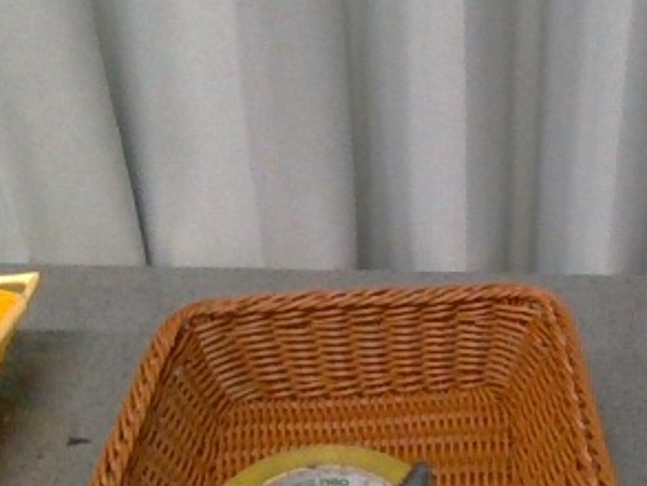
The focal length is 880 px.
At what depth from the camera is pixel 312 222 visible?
2.299ft

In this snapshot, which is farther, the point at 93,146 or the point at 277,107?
the point at 93,146

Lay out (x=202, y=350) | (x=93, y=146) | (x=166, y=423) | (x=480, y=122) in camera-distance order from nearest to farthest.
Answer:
(x=166, y=423) → (x=202, y=350) → (x=480, y=122) → (x=93, y=146)

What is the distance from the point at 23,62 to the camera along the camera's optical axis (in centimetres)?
65.4

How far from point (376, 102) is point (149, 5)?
173mm

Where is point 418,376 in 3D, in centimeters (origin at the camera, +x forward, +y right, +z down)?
(54.1, 5.9, 8.3)

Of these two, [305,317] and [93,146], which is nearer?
[305,317]

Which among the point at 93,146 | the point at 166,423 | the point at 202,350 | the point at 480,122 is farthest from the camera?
the point at 93,146

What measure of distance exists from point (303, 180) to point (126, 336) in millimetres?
171

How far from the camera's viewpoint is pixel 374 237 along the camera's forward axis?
0.727m

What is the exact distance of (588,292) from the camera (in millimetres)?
660

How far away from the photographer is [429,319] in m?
0.537

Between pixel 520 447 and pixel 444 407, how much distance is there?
0.197ft

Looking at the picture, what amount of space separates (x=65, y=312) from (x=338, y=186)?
0.224 metres

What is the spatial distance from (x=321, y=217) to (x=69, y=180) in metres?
0.191

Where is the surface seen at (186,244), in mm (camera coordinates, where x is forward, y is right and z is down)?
(742, -108, 2)

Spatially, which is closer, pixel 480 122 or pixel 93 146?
pixel 480 122

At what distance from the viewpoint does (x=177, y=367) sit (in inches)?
20.51

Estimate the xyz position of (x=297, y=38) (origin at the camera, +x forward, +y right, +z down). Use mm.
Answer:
(627, -16, -141)

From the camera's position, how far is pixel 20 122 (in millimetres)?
681

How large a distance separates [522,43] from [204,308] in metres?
0.300

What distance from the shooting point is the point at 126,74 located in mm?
689

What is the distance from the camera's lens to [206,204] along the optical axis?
714 millimetres
